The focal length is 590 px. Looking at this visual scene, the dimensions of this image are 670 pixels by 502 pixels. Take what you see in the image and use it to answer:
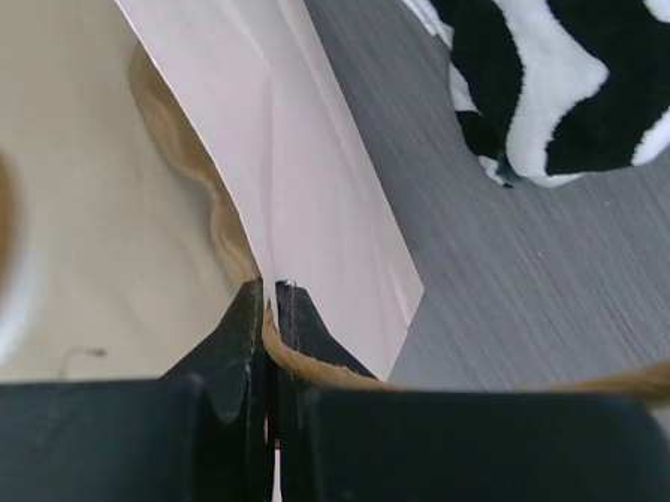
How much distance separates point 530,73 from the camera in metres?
0.368

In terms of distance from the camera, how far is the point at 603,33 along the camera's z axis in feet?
1.081

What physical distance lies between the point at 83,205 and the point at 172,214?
0.185 ft

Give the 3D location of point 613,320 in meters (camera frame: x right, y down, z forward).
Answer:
(0.212, 0.053, 0.465)

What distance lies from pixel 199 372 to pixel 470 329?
0.398 metres

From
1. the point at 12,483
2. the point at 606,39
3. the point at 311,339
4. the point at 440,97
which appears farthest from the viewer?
the point at 440,97

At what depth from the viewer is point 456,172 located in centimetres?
45.2

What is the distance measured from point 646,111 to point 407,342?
0.226 m

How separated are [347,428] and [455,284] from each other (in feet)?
1.427

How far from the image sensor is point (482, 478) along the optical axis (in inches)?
1.27

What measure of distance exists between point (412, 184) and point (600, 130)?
0.451 ft

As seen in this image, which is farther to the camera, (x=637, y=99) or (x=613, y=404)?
(x=637, y=99)

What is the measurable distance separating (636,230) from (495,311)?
123 millimetres

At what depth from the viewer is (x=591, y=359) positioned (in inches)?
18.38

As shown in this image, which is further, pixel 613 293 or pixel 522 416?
pixel 613 293

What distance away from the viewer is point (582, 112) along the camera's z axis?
360 mm

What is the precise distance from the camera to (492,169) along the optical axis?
436mm

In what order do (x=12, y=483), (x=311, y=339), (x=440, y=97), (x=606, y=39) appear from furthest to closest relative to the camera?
(x=440, y=97)
(x=606, y=39)
(x=311, y=339)
(x=12, y=483)

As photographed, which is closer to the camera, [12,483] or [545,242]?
[12,483]

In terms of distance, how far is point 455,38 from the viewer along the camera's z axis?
400mm

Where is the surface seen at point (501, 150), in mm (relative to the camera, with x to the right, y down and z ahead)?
(117, -72, 422)

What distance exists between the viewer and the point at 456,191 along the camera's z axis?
453mm

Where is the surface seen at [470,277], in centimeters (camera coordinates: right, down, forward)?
(10.3, 2.0, 45.9)
